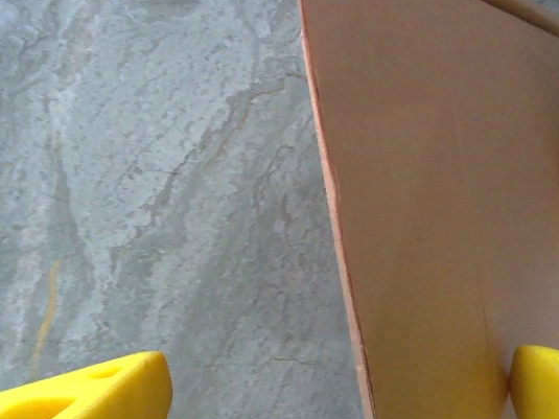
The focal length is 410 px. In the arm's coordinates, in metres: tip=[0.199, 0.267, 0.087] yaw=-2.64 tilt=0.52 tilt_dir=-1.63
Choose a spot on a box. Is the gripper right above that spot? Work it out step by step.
Box: at (449, 171)
Spot straight below the gripper: (340, 368)
Error right in the image: about 0.023 m
Error up in the image: about 0.044 m
Image right, in the arm's axes = (cos(yaw), sin(yaw)) = (cos(-2.64), sin(-2.64)) = (-0.877, -0.481)
Image up, in the arm's axes = (-sin(yaw), cos(yaw)) = (0.481, -0.877)
Move = error right * image right + error up * image up = 0.023 * (-0.877, -0.481) + 0.044 * (0.481, -0.877) = (0.001, -0.050) m
New position = tip + move = (0.199, 0.267) + (0.001, -0.050) = (0.200, 0.217) m
Distance to move = sqrt(0.001^2 + (-0.050)^2) = 0.050 m
Lined up (within 0.02 m)? 0.050 >= 0.02, so no
